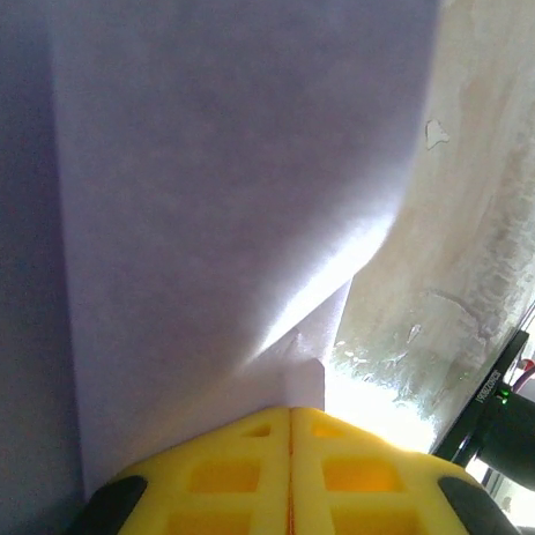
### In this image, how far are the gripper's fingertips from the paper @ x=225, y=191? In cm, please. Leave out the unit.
5.6

